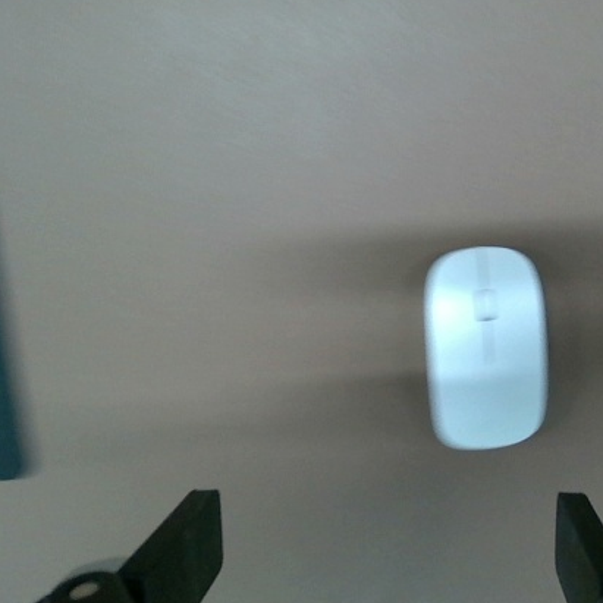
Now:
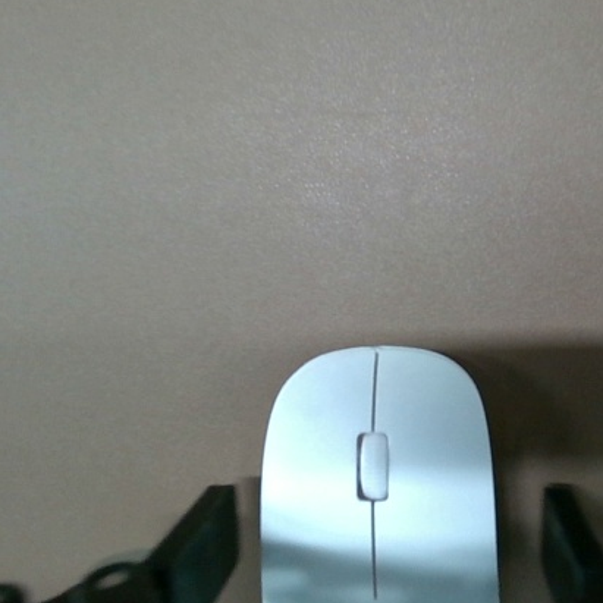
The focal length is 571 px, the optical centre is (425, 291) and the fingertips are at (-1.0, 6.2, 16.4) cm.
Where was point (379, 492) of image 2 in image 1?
[494, 315]
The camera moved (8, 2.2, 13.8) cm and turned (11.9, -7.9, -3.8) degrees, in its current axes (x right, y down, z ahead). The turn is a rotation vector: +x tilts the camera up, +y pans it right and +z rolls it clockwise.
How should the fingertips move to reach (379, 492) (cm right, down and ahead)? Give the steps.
Same point in image 1: (494, 315)
Lens distortion: small
Corrected for the turn = (494, 315) rotated by (-11.9, 7.9, 3.8) degrees = (574, 447)
Shift in x = 574 - 379 = 195 px
Pixels from centre = 574 - 425 = 149 px
Depth = (focal length · move right - pixels from centre · move ahead) / shift = (571 · 8 - 149 · 13.8) / 195 = (4568 - 2056.2) / 195 = 2511.8 / 195 = 12.9 cm
Right of the camera = (x - centre x) · depth / focal length = (379 - 425) · 12.9 / 571 = -1.0 cm
Down from the camera = (y - centre y) · depth / focal length = (492 - 291) · 12.9 / 571 = 4.5 cm
Offset = (right, down, depth) - fingertips = (-1.0, 4.5, 12.9) - (-1.0, 6.2, 16.4) = (0.0, -1.7, -3.5) cm
Between the fingers? no
